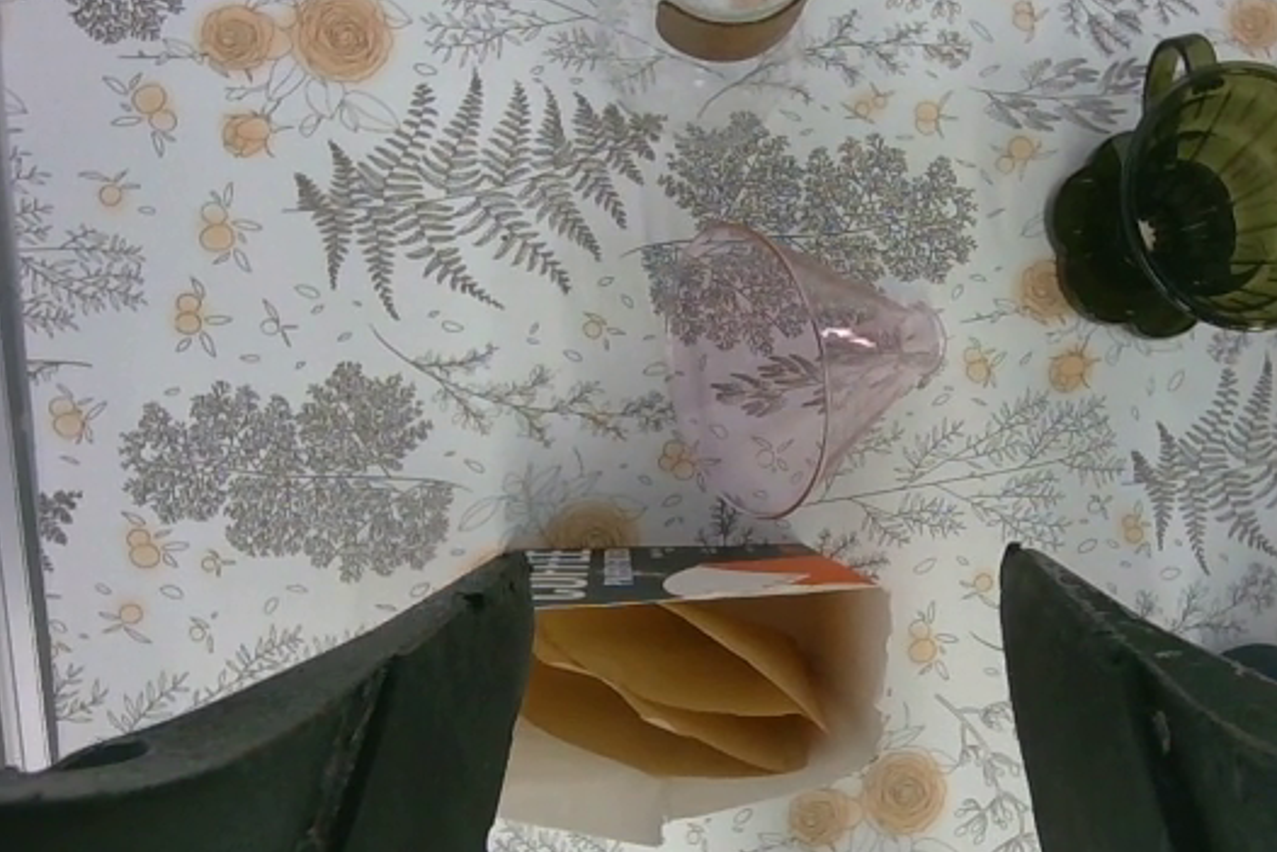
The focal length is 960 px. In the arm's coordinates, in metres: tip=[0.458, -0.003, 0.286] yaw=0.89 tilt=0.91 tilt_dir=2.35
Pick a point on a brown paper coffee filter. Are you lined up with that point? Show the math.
Brown paper coffee filter: at (576, 710)
Where the gripper would land, going straight down: (686, 521)
Offset right in the picture ≈ -0.041 m
Offset up in the picture ≈ -0.060 m
Picture right, in the arm's axes = (cos(yaw), sin(yaw)) = (cos(0.89), sin(0.89)) = (0.629, 0.777)
Picture up, in the arm's axes = (-sin(yaw), cos(yaw)) = (-0.777, 0.629)
Move = offset right × picture right + offset up × picture up = -0.041 × (0.629, 0.777) + (-0.060) × (-0.777, 0.629) = (0.021, -0.070) m
Goal = tip + move = (0.458, -0.003) + (0.021, -0.070) = (0.479, -0.073) m
Length of the move = √(0.021² + (-0.070)²) = 0.073 m
Lined up (within 0.02 m)? 0.073 ≥ 0.02, so no
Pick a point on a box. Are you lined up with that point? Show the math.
Box: at (797, 593)
Where the gripper would land, going straight down: (686, 521)
Offset right in the picture ≈ 0.033 m
Offset up in the picture ≈ -0.021 m
Picture right, in the arm's axes = (cos(yaw), sin(yaw)) = (cos(0.89), sin(0.89)) = (0.629, 0.777)
Picture up, in the arm's axes = (-sin(yaw), cos(yaw)) = (-0.777, 0.629)
Move = offset right × picture right + offset up × picture up = 0.033 × (0.629, 0.777) + (-0.021) × (-0.777, 0.629) = (0.037, 0.012) m
Goal = tip + move = (0.458, -0.003) + (0.037, 0.012) = (0.495, 0.009) m
Length of the move = √(0.037² + 0.012²) = 0.039 m
Lined up (within 0.02 m)? 0.039 ≥ 0.02, so no
